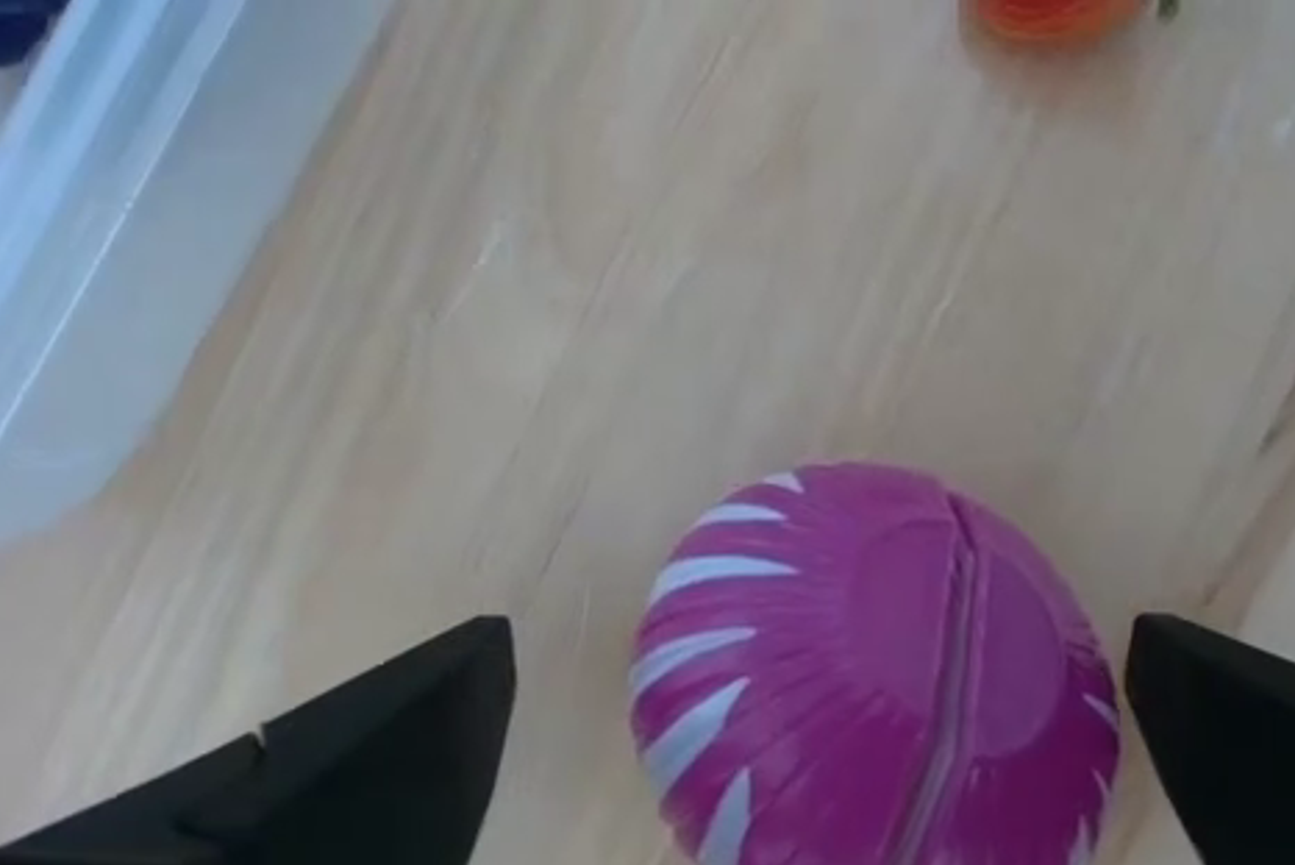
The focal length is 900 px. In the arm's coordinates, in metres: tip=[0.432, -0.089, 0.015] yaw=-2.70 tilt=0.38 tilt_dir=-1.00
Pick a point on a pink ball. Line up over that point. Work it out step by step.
Pink ball: pixel (871, 688)
Spot straight below the gripper: (829, 662)
Error right in the image: about 0.003 m
Error up in the image: about 0.000 m
Image right, in the arm's axes = (cos(yaw), sin(yaw)) = (cos(-2.70), sin(-2.70)) = (-0.904, -0.427)
Image up, in the arm's axes = (-sin(yaw), cos(yaw)) = (0.427, -0.904)
Move = error right * image right + error up * image up = 0.003 * (-0.904, -0.427) + 0.000 * (0.427, -0.904) = (-0.003, -0.001) m
Target = tip + move = (0.432, -0.089) + (-0.003, -0.001) = (0.429, -0.090) m
Distance to move = sqrt((-0.003)^2 + (-0.001)^2) = 0.003 m
Already lined up (within 0.02 m)? 0.003 < 0.02, so yes
